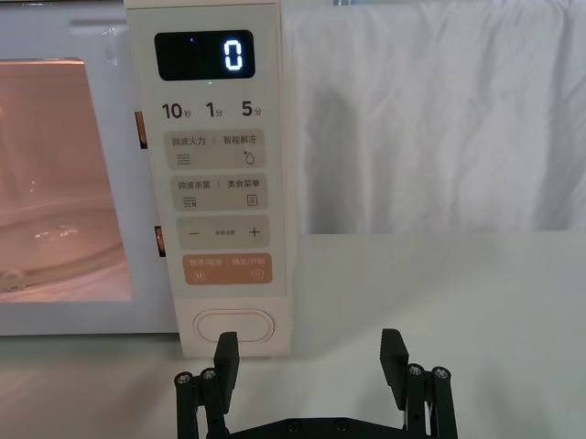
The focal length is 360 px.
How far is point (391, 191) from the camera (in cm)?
57.2
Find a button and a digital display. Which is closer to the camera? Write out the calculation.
Button: pixel (253, 325), depth ~ 25.8 cm
Digital display: pixel (214, 54), depth ~ 19.2 cm
Compare the depths: 19.2 < 25.8
Answer: digital display
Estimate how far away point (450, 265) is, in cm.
42.0
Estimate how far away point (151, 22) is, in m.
0.186
